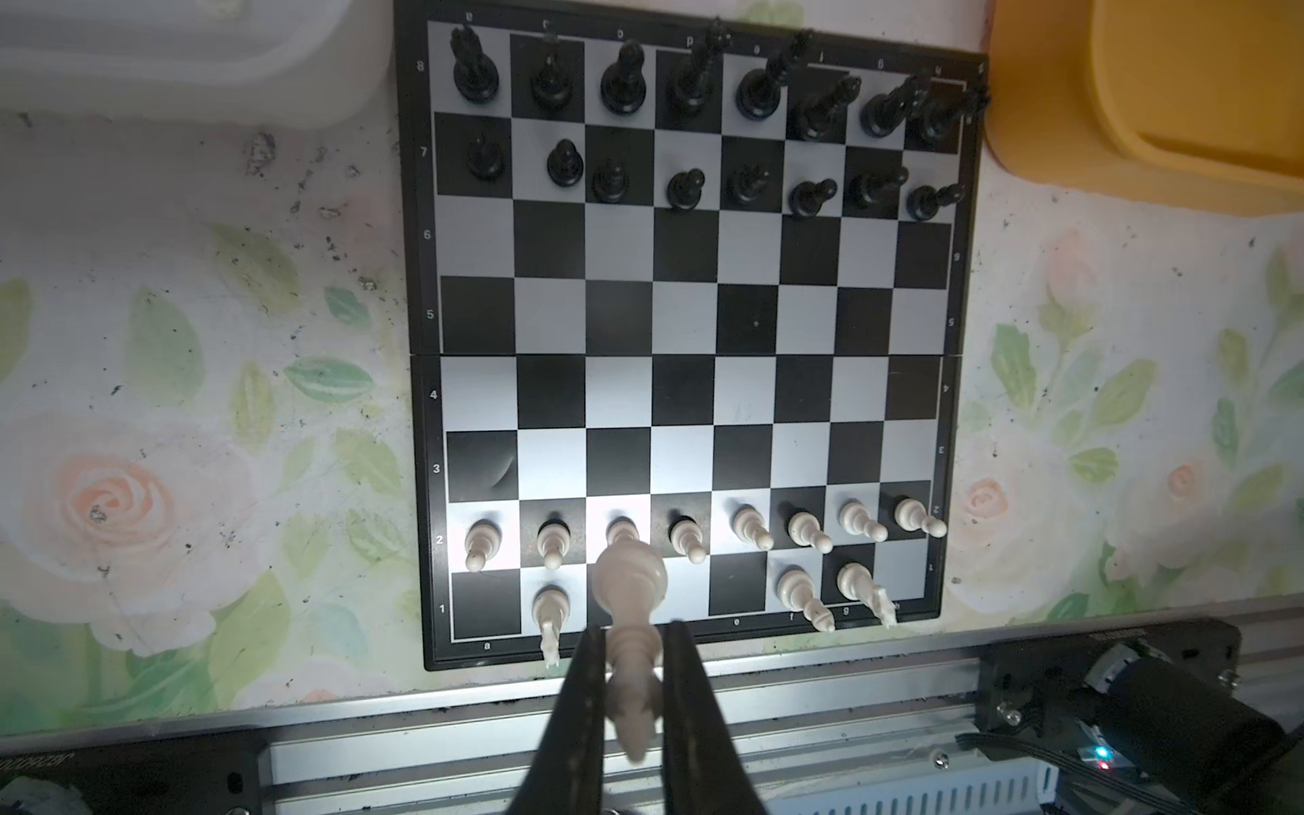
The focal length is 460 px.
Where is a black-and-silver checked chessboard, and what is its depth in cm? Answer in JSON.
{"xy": [663, 363], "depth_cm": 22.1}
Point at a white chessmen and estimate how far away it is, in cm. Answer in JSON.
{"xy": [912, 516], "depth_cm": 24.4}
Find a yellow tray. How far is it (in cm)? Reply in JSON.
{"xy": [1148, 97], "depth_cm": 26.4}
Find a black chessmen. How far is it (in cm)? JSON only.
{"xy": [622, 89], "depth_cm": 19.8}
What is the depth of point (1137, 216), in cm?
27.6
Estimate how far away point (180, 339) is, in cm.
20.2
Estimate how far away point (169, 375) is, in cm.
20.3
